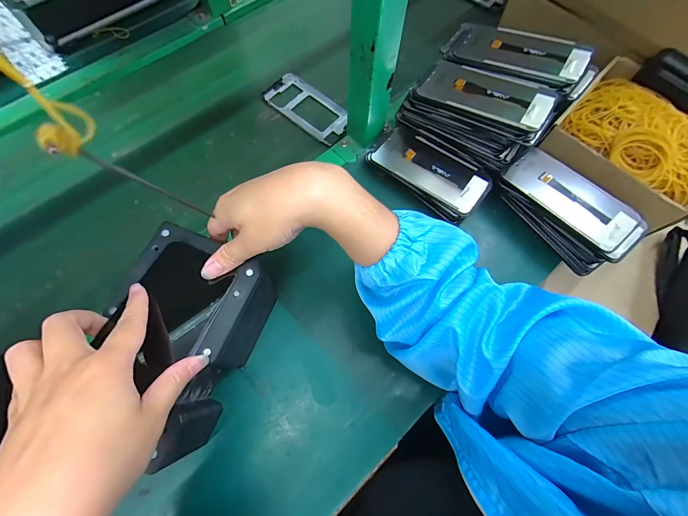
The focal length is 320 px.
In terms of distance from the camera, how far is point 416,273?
0.25 metres

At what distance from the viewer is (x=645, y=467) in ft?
0.58

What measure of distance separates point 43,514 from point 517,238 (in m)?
0.51

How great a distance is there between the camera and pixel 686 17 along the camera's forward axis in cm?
38.9

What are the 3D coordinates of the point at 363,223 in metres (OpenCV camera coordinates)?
(0.015, -0.027, 0.249)

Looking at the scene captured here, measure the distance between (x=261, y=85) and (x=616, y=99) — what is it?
521 mm

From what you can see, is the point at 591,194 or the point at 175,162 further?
the point at 175,162

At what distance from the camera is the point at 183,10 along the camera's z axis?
0.58 meters

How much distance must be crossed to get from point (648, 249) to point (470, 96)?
37.3 centimetres

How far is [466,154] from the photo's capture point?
444mm

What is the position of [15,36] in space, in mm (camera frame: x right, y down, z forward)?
(-567, -382, 545)

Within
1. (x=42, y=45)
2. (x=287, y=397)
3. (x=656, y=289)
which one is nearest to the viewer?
(x=287, y=397)

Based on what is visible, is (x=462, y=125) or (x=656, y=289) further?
(x=656, y=289)

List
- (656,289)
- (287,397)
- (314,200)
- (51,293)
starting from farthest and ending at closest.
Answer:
1. (656,289)
2. (51,293)
3. (287,397)
4. (314,200)

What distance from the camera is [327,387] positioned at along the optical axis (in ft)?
1.19

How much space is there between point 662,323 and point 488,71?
0.43 meters

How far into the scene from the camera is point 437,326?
28.5 cm

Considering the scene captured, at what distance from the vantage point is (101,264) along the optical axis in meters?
0.43

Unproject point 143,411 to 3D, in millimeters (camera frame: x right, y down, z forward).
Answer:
(-126, 97, 199)

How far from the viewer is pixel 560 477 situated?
0.20 metres

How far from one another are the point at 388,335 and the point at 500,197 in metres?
0.28

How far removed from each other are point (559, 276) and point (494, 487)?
0.38 m

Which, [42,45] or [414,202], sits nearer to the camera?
[414,202]
